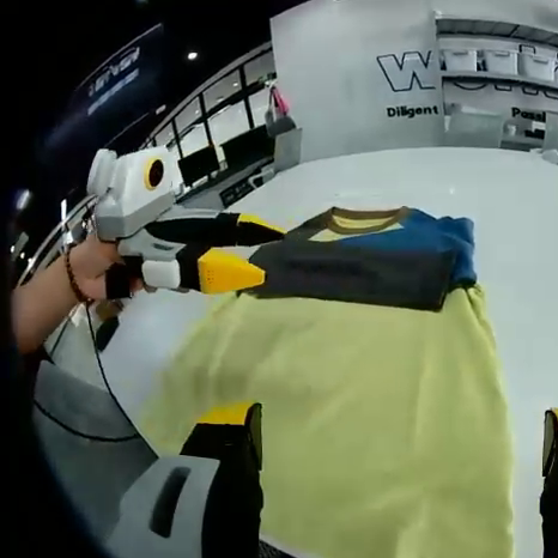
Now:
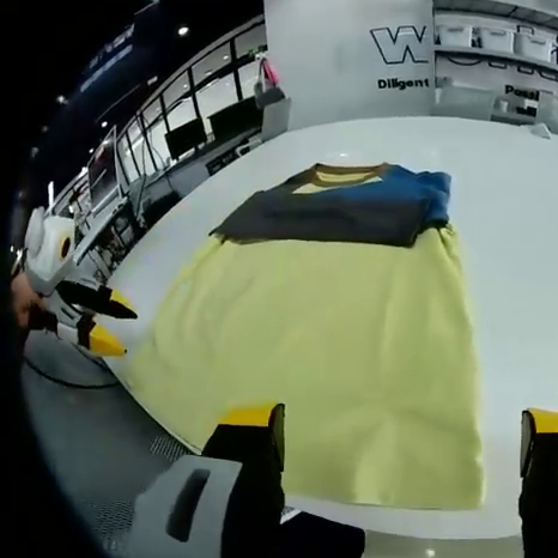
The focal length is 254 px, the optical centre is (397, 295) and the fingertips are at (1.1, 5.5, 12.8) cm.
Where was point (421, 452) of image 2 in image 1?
[456, 526]
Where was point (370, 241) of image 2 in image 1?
[396, 303]
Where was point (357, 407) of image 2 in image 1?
[393, 488]
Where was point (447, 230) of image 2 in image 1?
[475, 290]
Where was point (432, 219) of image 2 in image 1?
[460, 278]
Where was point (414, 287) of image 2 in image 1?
[445, 359]
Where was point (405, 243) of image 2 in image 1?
[433, 306]
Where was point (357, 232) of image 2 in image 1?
[382, 292]
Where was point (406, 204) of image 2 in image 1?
[431, 257]
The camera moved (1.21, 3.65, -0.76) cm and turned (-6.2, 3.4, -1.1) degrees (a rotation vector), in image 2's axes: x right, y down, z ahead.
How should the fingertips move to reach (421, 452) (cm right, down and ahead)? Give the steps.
In image 1: (456, 526)
Lens distortion: too large to triangulate
Depth ≈ 12.4 cm
Right of the camera ≈ 1.4 cm
Down from the camera ≈ 9.0 cm
From the fingertips = (right, down, depth) − fingertips = (1.4, 9.0, 12.4) − (1.1, 5.5, 12.8) = (0.3, 3.5, -0.4) cm
If I closed now, would that point be between the fingertips? no
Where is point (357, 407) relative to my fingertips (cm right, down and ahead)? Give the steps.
In image 1: (393, 488)
Lens distortion: too large to triangulate
Depth ≈ 14.5 cm
Right of the camera ≈ -2.5 cm
Down from the camera ≈ 7.0 cm
From the fingertips = (right, down, depth) − fingertips = (-2.5, 7.0, 14.5) − (1.1, 5.5, 12.8) = (-3.6, 1.5, 1.7) cm
If I closed now, would that point be between the fingertips? no
